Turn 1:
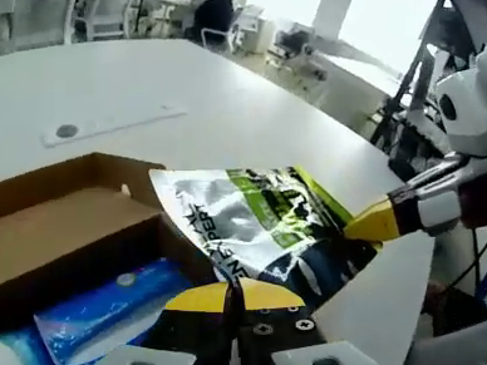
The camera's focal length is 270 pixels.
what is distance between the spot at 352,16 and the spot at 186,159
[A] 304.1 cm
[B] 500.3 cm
B
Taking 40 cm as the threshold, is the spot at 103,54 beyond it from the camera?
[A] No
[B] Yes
B
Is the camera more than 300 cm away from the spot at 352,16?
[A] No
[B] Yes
B
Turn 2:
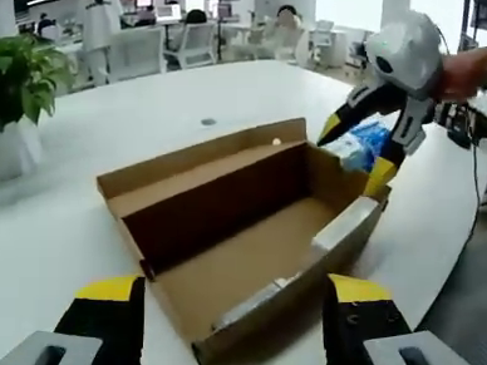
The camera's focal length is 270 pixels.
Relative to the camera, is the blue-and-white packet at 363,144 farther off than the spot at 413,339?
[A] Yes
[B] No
A
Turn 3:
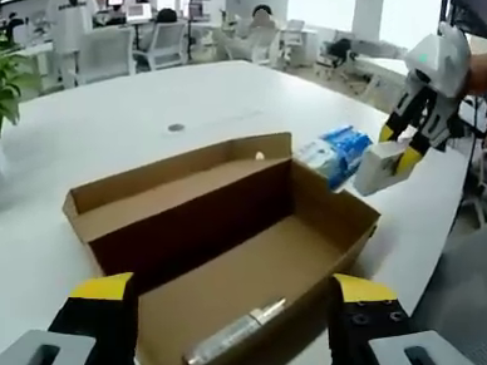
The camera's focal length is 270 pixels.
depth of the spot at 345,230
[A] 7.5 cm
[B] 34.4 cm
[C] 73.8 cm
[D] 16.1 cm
B
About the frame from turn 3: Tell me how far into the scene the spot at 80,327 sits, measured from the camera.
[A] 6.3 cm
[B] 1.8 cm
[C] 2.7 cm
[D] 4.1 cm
A
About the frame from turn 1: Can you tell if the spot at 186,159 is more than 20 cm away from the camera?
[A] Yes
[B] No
A
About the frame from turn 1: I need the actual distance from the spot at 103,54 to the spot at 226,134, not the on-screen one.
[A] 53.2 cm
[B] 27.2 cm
A
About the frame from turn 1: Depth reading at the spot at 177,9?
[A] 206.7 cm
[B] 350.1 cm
B
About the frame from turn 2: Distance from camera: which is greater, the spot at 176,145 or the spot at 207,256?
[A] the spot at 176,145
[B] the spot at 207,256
A
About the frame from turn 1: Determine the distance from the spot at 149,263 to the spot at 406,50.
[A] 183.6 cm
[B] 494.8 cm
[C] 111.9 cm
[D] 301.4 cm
B
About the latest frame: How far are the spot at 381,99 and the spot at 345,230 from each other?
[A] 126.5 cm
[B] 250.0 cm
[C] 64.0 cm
B
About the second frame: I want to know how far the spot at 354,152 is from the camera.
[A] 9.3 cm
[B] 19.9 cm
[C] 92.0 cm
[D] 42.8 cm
D
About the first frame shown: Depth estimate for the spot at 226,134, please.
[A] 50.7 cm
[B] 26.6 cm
A
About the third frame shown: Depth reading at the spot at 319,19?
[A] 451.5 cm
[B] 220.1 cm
A
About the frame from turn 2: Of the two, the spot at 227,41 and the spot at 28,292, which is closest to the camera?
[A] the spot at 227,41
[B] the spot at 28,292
B
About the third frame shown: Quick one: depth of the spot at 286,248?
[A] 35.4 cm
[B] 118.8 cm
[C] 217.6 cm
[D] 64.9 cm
A
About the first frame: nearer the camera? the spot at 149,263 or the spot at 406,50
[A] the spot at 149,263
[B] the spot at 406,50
A
